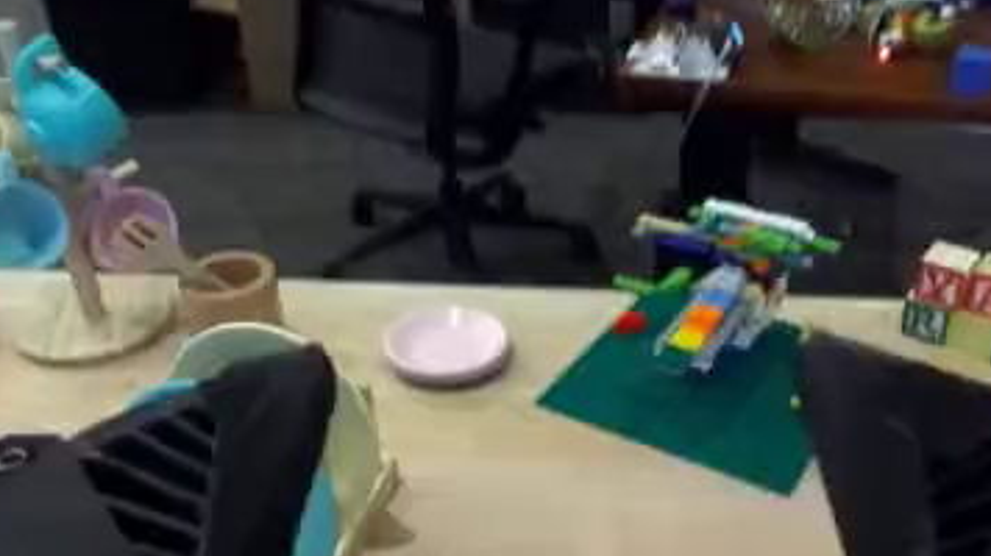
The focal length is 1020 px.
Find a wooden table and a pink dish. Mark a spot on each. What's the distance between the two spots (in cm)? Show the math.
Wooden table: pixel (574, 551), depth ~ 51.2 cm
Pink dish: pixel (449, 343), depth ~ 66.0 cm
Offset across the image ~ 12.5 cm
Depth offset = 66.0 - 51.2 = 14.8 cm
Total distance = sqrt(offset across the image**2 + depth offset**2) = sqrt(12.5**2 + 14.8**2) = 19.4 cm
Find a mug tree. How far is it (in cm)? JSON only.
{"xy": [76, 193], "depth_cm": 62.8}
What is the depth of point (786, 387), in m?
0.62
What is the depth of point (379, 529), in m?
0.53
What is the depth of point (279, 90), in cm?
334.2
